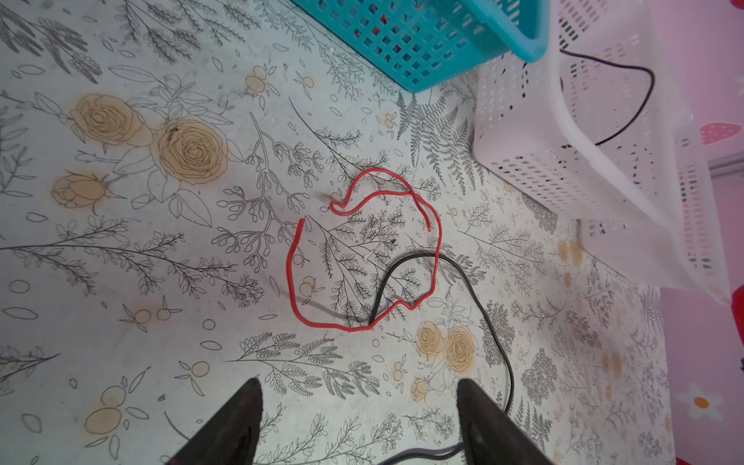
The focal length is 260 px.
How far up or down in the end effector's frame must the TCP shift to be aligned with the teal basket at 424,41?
Up: 12.8 centimeters.
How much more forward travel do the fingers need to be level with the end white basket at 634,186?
16.3 centimeters.
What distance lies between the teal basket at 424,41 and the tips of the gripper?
22.5 centimeters.
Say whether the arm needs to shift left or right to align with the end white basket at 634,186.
Right.
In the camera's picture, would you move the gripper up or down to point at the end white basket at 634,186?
Up.
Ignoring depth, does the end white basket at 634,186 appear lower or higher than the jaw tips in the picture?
Higher.
